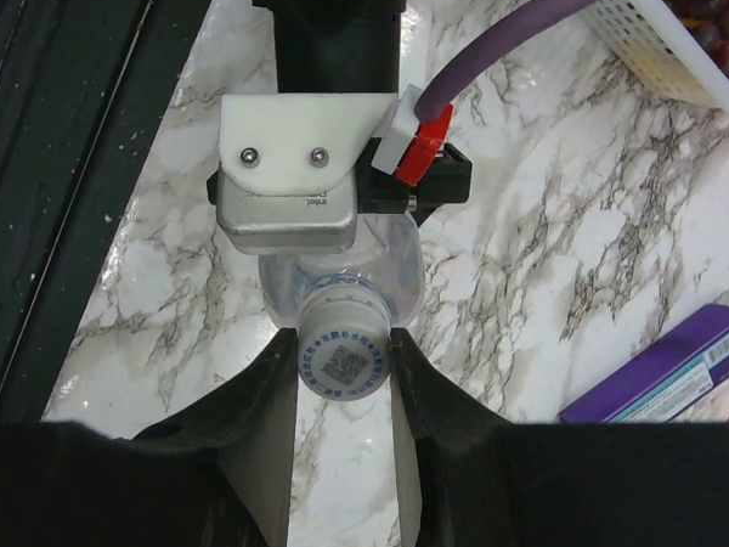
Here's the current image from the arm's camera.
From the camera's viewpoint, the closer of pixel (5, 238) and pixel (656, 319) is pixel (5, 238).
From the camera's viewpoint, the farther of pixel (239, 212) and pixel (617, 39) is pixel (617, 39).
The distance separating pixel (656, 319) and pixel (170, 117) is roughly 45.9 centimetres.
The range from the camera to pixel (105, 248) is 34.5 centimetres.
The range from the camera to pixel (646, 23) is 30.7 centimetres.
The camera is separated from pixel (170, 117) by 33.4 centimetres.
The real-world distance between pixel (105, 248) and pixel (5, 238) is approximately 6.4 centimetres.
